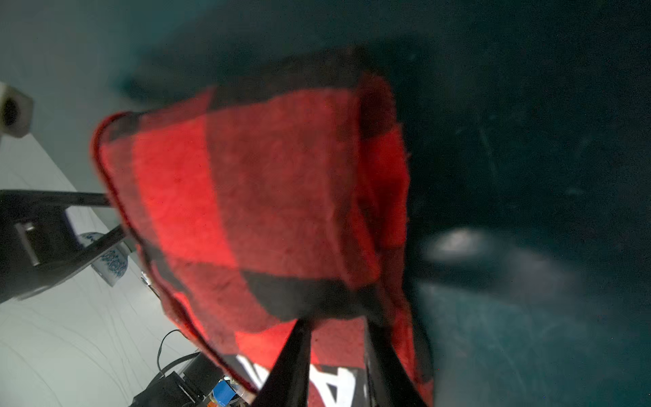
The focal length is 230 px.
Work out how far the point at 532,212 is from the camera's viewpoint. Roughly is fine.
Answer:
around 60 mm
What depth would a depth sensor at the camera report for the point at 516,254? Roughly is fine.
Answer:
around 68 mm
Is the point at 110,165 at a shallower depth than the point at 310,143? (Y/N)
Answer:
N
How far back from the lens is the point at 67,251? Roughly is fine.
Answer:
around 157 mm
